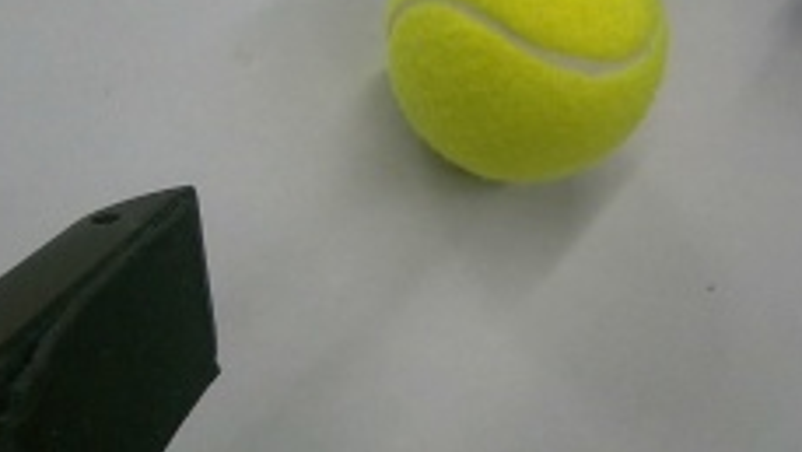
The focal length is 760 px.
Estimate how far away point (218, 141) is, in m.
0.181
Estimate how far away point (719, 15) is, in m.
0.271
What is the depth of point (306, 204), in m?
0.182
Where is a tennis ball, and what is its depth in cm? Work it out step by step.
Position in the image: (530, 33)
Opposite edges: (390, 38), (667, 38)
Span in pixels = 667 − 390 = 277 px
Real span ≈ 6.1 cm
Distance = focal length × real span / span in pixels = 760 × 6.1 / 277 = 16.7 cm
